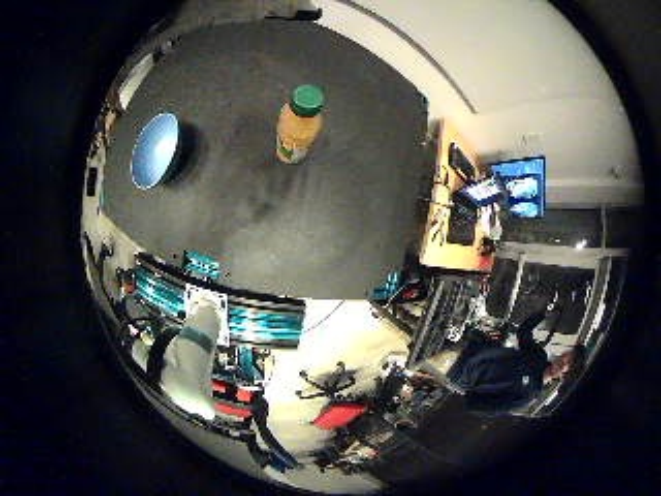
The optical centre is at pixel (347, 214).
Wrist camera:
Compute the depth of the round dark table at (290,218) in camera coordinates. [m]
0.352
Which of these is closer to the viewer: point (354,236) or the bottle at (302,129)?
bottle at (302,129)
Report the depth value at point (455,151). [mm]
735
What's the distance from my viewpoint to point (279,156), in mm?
324
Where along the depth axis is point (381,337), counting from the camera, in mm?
1380
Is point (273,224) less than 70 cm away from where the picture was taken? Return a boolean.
True
